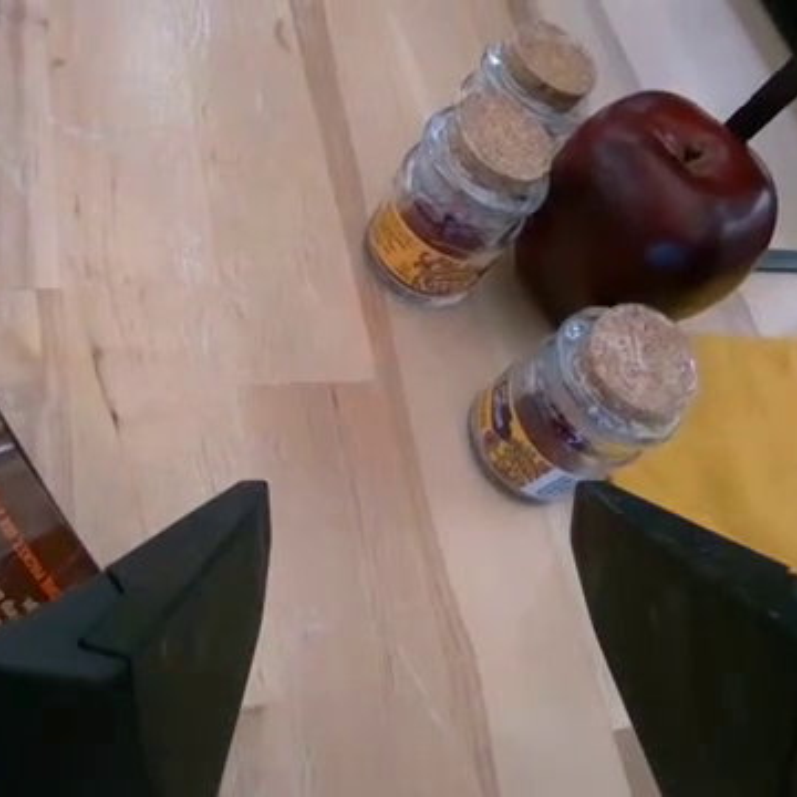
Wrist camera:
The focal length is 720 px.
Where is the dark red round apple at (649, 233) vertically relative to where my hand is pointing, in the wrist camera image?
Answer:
2.8 cm up
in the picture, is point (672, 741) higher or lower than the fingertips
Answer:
lower
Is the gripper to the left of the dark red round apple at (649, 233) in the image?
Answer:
yes
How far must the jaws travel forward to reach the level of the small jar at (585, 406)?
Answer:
approximately 6.9 cm
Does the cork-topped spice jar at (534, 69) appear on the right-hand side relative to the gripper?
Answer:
yes
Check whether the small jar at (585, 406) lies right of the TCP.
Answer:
yes
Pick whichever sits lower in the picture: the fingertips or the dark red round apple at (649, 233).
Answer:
the fingertips
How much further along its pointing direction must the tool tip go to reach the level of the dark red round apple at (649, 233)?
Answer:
approximately 10.5 cm
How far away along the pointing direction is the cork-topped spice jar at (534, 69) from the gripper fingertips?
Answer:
approximately 13.8 cm
